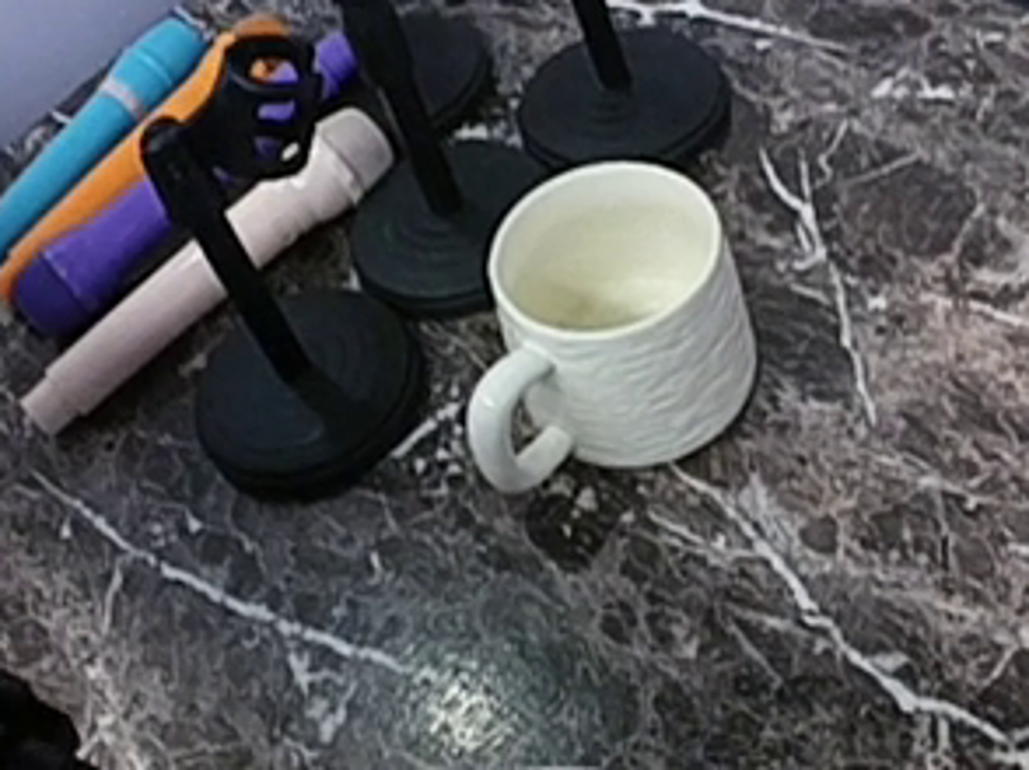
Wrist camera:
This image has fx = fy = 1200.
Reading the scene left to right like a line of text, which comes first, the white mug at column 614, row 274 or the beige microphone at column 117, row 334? The beige microphone.
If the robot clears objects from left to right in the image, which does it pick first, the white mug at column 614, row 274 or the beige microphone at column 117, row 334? The beige microphone.
